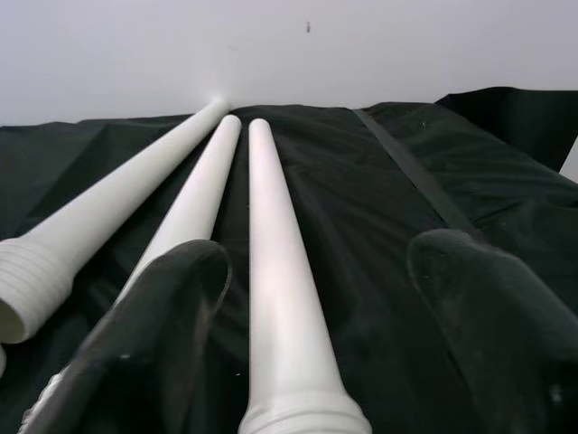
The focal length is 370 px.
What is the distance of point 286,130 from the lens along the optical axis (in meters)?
0.458

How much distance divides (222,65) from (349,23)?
180 millimetres

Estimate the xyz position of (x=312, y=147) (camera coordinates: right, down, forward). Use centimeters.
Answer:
(2.4, -7.5, 41.2)

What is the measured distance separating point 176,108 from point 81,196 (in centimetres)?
29.5

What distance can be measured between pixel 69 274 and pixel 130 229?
0.077m

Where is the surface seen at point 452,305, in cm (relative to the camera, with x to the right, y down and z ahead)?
(3.5, 2.0, 7.9)

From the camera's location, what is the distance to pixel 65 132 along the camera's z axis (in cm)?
49.0

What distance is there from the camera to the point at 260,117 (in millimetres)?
493

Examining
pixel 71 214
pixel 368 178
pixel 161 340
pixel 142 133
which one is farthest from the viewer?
pixel 142 133

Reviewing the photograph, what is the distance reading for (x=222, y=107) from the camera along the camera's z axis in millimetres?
513

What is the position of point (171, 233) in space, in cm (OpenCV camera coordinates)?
(-6.8, 1.1, 20.6)

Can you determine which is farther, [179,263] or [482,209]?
[482,209]

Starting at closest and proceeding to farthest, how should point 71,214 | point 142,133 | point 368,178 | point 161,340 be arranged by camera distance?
point 161,340
point 71,214
point 368,178
point 142,133

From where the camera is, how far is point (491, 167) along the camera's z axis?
0.325 m

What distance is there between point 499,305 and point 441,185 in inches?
10.43

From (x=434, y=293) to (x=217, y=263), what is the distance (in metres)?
0.053

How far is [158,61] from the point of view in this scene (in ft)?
1.615

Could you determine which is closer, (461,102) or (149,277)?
(149,277)

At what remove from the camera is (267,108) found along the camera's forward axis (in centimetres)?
51.3

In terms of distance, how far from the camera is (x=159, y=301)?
0.064 meters

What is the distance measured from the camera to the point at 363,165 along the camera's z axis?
1.197ft

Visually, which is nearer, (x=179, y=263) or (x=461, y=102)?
(x=179, y=263)

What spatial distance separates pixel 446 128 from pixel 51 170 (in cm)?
45.0
